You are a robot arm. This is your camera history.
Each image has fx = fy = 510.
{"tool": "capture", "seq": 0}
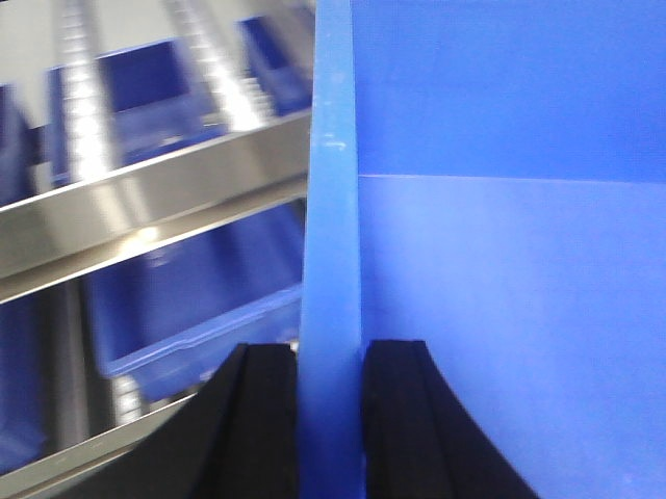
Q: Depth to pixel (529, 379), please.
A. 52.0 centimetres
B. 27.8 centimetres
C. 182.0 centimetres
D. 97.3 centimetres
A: B
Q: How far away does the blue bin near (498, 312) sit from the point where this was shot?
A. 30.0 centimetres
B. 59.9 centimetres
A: A
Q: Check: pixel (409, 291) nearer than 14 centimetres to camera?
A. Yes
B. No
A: B
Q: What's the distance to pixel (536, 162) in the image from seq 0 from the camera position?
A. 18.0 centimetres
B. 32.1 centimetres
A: B
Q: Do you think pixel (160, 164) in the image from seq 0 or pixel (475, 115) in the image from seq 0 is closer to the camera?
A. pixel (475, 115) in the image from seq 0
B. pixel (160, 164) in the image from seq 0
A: A
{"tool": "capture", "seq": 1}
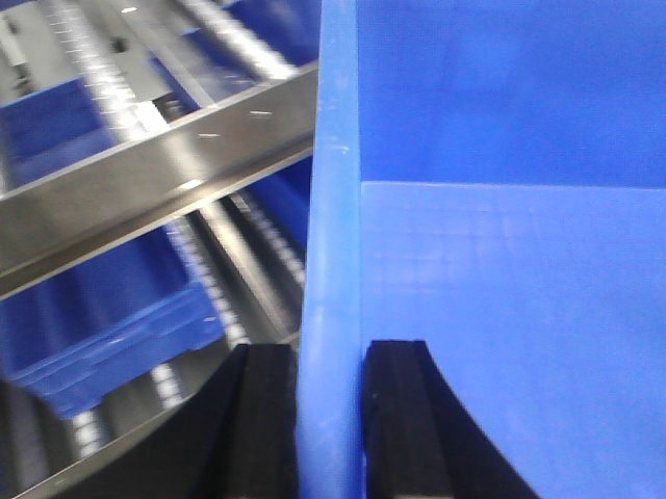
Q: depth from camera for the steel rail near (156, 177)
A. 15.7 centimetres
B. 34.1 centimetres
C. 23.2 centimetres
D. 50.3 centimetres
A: D
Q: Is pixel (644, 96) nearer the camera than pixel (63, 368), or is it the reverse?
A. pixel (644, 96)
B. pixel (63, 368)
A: A
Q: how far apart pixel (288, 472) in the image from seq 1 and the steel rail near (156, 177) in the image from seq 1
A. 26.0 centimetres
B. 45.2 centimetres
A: B
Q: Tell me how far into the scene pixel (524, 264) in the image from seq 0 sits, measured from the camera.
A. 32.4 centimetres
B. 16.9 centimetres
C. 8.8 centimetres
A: A
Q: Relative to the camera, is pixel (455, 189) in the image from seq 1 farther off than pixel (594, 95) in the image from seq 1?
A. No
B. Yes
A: B
